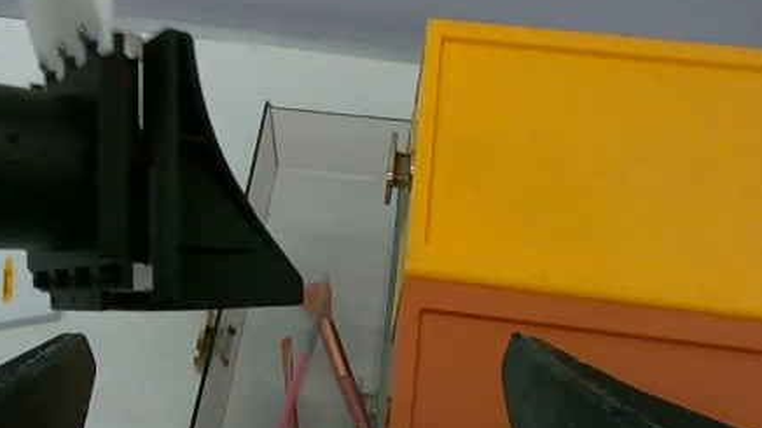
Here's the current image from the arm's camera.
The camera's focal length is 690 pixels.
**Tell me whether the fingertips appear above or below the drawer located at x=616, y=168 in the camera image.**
below

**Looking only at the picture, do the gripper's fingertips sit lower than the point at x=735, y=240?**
yes

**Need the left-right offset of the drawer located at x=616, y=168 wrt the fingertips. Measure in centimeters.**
right 15.3 cm

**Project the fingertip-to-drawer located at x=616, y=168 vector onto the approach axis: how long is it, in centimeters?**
16.4 cm

